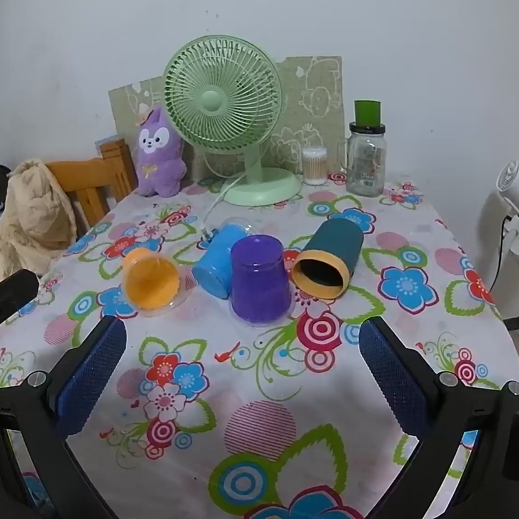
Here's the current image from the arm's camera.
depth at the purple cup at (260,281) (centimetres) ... 26.6
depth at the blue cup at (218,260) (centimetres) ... 31.7
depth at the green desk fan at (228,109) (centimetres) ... 41.3
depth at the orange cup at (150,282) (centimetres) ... 34.2
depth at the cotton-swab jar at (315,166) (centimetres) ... 57.3
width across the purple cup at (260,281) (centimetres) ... 5.9
